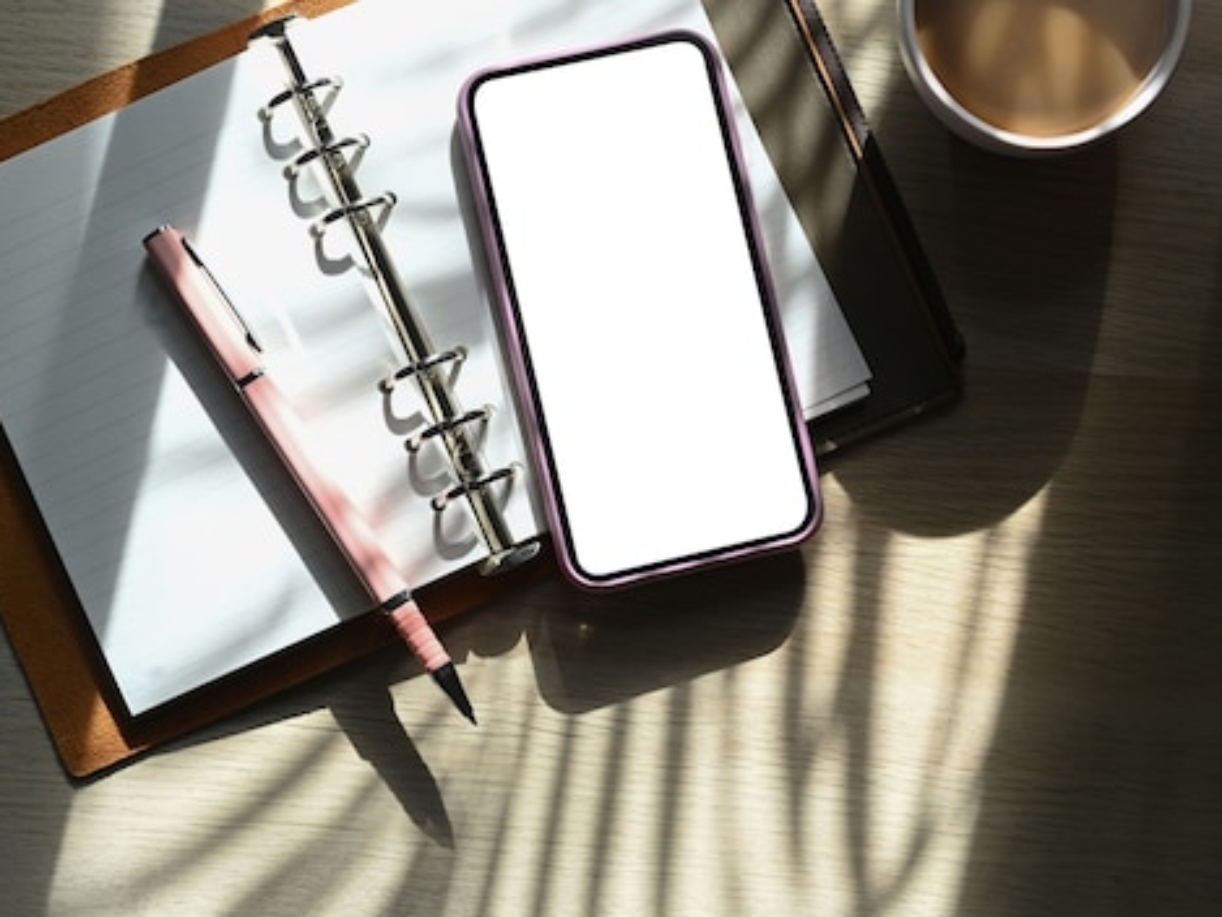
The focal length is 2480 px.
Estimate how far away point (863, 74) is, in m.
0.716
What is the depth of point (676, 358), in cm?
68.6
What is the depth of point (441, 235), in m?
0.694
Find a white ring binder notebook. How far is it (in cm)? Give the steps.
Pixel: (394, 303)
Edge pixels: (274, 22), (514, 564)
Apparent span = √((514 − 274)² + (564 − 22)²) = 593 px
True span ≈ 16.3 cm
Depth = focal length × true span / apparent span = 2480 × 16.3 / 593 = 68.2 cm
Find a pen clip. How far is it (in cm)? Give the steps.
Pixel: (222, 295)
Edge pixels: (183, 238), (259, 352)
Apparent span = √((259 − 183)² + (352 − 238)²) = 137 px
True span ≈ 3.8 cm
Depth = focal length × true span / apparent span = 2480 × 3.8 / 137 = 68.8 cm
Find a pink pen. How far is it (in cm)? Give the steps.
Pixel: (295, 451)
Edge pixels: (160, 227), (472, 717)
Apparent span = √((472 − 160)² + (717 − 227)²) = 581 px
True span ≈ 15.7 cm
Depth = focal length × true span / apparent span = 2480 × 15.7 / 581 = 67.0 cm
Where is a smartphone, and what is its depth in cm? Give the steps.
Pixel: (637, 308)
Edge pixels: (574, 53), (699, 564)
Apparent span = √((699 − 574)² + (564 − 53)²) = 526 px
True span ≈ 14.6 cm
Depth = focal length × true span / apparent span = 2480 × 14.6 / 526 = 68.8 cm
